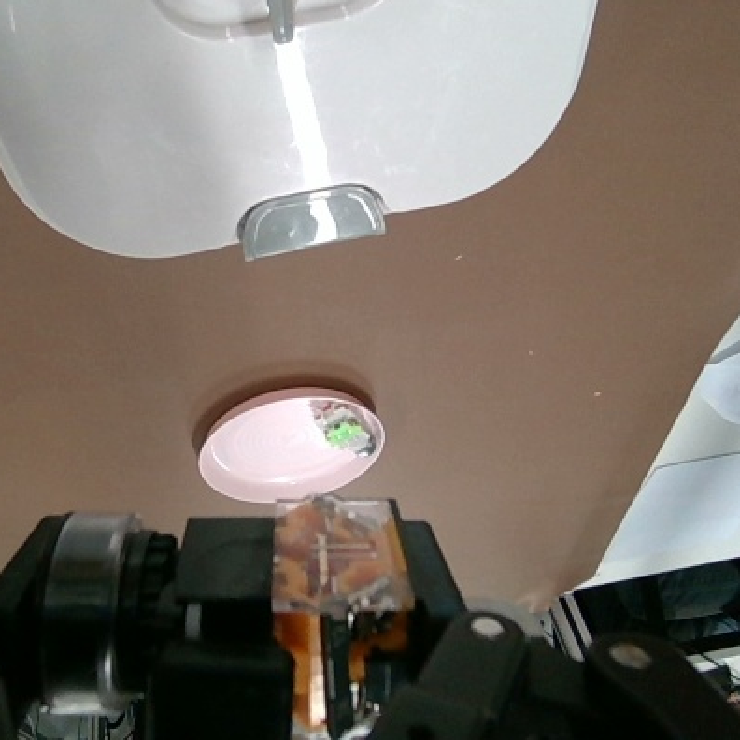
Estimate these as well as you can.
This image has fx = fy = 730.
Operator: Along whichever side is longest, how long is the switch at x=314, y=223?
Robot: Estimated 62 mm.
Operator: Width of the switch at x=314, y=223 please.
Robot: 23 mm wide.
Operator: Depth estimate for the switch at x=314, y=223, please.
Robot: It's about 316 mm away.
